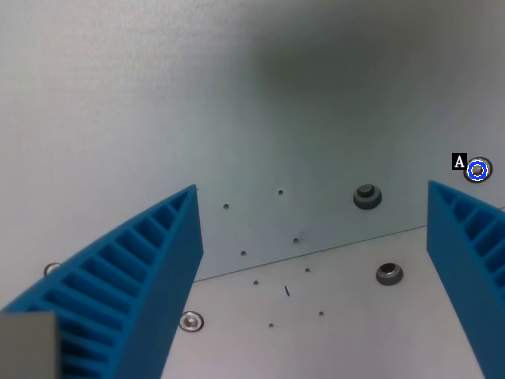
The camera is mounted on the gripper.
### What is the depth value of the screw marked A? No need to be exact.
36 centimeters

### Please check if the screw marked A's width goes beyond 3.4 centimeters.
no

